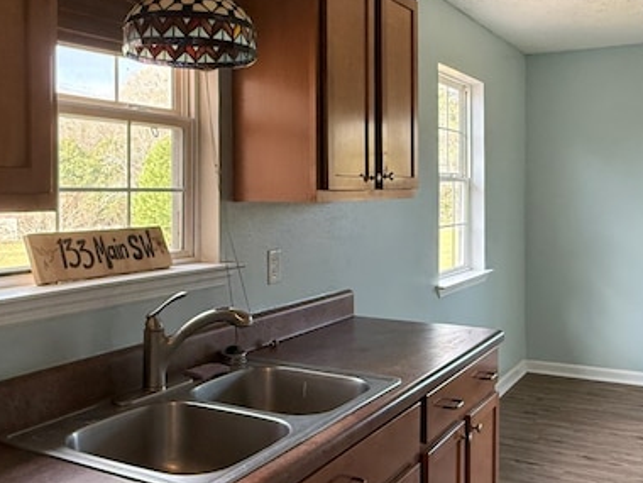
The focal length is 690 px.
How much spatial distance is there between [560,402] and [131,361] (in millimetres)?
3711

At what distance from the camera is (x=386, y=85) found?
2.45 m

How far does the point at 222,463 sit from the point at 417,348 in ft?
2.70

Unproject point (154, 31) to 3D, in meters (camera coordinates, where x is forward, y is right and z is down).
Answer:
(1.49, -0.37, -0.46)

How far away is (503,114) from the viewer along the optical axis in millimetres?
4903

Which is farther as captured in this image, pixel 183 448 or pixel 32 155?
pixel 183 448

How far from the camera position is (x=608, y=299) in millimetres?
5262

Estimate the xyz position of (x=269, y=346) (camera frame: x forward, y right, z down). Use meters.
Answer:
(2.29, -0.17, 0.34)

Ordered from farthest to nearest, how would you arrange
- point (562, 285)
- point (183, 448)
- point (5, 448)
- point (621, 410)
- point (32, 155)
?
1. point (562, 285)
2. point (621, 410)
3. point (183, 448)
4. point (5, 448)
5. point (32, 155)

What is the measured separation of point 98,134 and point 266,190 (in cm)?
53

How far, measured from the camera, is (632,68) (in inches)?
197

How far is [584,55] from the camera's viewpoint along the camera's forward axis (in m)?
5.18

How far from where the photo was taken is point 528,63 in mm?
5411

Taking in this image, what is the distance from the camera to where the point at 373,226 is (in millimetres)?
3133

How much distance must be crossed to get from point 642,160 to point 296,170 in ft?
12.7

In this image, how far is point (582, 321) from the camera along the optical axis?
17.6 ft

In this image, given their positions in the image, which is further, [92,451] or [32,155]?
[92,451]

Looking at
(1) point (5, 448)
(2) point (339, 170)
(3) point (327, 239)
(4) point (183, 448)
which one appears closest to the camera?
(1) point (5, 448)

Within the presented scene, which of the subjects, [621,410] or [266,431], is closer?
[266,431]

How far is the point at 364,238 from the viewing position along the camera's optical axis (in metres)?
3.05

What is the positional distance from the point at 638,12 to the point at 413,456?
339 centimetres

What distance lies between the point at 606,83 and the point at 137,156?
13.9ft

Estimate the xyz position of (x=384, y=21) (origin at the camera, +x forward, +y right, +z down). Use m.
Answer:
(2.40, 0.23, -0.78)
